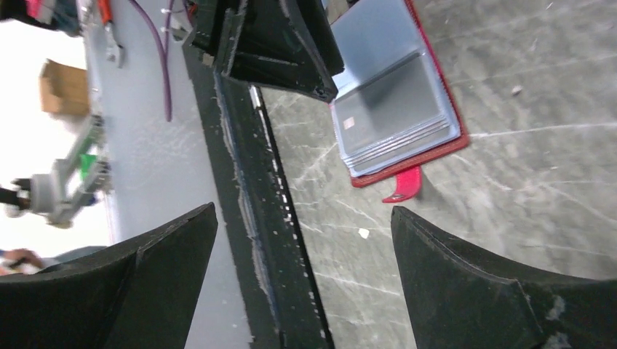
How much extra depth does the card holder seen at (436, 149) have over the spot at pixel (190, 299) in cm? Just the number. 12.2
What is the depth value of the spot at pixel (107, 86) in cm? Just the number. 72.5
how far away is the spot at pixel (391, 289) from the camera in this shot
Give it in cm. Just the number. 26.7
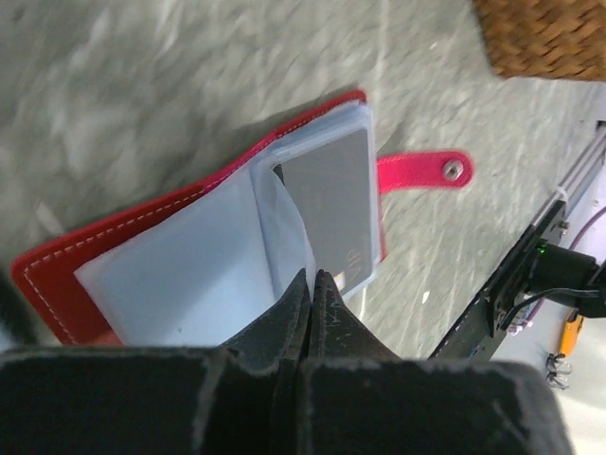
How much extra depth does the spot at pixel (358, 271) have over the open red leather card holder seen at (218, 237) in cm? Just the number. 5.7
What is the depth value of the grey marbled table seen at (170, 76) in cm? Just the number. 14.0
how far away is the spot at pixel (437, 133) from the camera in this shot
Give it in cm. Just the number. 26.1
